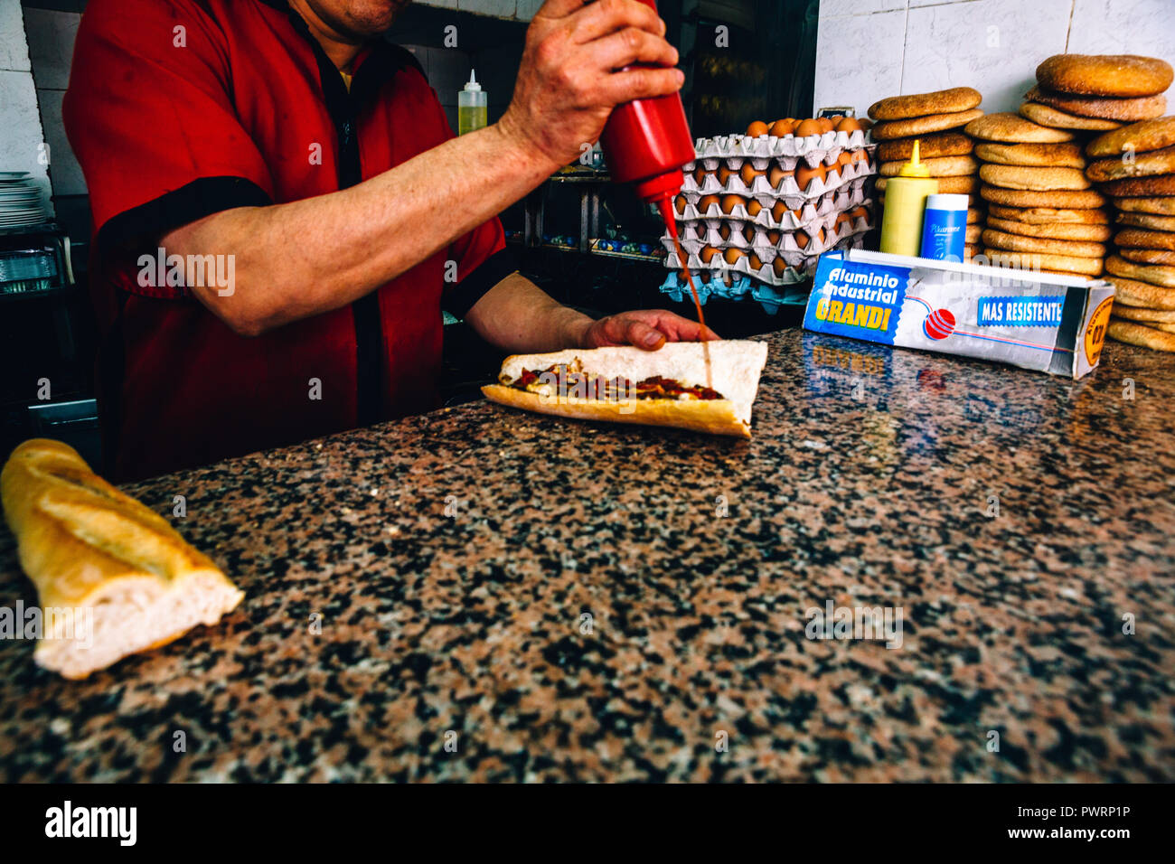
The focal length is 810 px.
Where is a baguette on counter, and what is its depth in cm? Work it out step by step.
Location: (642, 384)
Edge pixels: (484, 387), (756, 384)
Apparent size = √((756 - 484)² + (387 - 384)²) = 272 px
Real size ≈ 24.5 cm
Distance = focal length · real size / apparent size = 810 · 24.5 / 272 = 73.0 cm
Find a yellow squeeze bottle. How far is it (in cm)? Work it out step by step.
Location: (906, 207)
Edge pixels: (897, 254), (916, 139)
Apparent size = √((916 - 897)² + (254 - 139)²) = 117 px
Real size ≈ 14.7 cm
Distance = focal length · real size / apparent size = 810 · 14.7 / 117 = 101.8 cm
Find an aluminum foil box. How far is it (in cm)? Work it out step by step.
Location: (962, 309)
Edge pixels: (813, 290), (1104, 328)
Apparent size = √((1104 - 813)² + (328 - 290)²) = 293 px
Real size ≈ 30.5 cm
Distance = focal length · real size / apparent size = 810 · 30.5 / 293 = 84.3 cm
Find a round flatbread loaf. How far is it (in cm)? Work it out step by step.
Location: (1101, 105)
Edge pixels: (1025, 98), (1166, 109)
Apparent size = √((1166 - 1025)² + (109 - 98)²) = 141 px
Real size ≈ 15.7 cm
Distance = focal length · real size / apparent size = 810 · 15.7 / 141 = 90.2 cm
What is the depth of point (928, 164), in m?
1.033
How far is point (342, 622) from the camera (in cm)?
44.9
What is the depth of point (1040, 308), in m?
0.792
